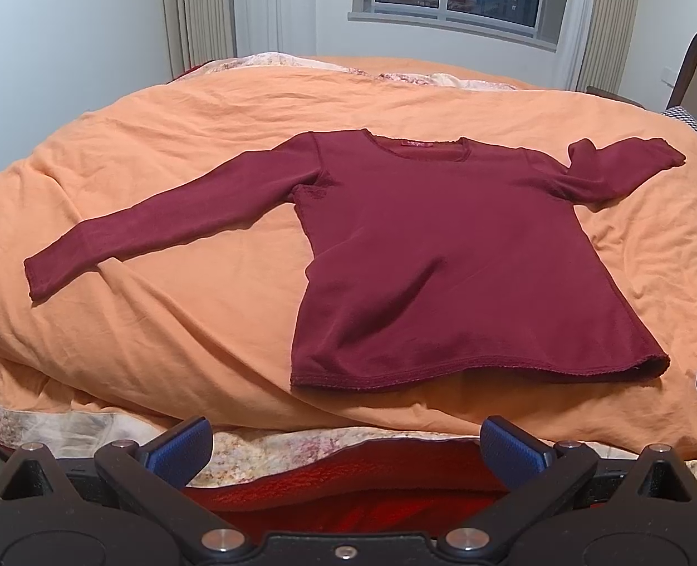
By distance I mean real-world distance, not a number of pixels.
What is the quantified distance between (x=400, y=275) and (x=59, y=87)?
212.4 cm

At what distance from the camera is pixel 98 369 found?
14.26 inches

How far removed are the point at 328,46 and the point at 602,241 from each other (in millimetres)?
2698

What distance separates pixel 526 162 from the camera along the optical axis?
0.69 meters

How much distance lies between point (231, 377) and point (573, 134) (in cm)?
86.8

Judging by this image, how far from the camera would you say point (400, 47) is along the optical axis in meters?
2.58

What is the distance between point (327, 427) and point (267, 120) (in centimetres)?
72.8

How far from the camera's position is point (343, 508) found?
33.3 centimetres

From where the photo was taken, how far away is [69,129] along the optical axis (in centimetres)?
78.6

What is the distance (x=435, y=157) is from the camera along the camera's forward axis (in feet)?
2.35

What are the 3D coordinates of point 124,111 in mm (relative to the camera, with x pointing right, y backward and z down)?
(-526, -837, -422)

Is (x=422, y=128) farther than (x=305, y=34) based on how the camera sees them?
No

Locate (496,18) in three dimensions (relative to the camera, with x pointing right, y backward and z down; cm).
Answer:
(120.3, -281.1, -222.5)

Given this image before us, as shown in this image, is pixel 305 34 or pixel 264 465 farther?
pixel 305 34

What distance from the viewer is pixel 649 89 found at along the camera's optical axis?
6.195ft

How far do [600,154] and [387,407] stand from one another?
0.67m

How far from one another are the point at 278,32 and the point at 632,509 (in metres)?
3.18

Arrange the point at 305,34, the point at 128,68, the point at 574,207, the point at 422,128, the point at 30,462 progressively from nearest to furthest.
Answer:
the point at 30,462, the point at 574,207, the point at 422,128, the point at 128,68, the point at 305,34

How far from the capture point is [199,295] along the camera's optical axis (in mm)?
422

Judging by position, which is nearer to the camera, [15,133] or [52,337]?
[52,337]

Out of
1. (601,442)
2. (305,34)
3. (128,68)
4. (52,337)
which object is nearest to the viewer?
(601,442)

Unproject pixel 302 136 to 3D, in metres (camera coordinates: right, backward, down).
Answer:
(-0.078, -0.693, -0.254)

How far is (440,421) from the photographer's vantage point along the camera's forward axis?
323 mm
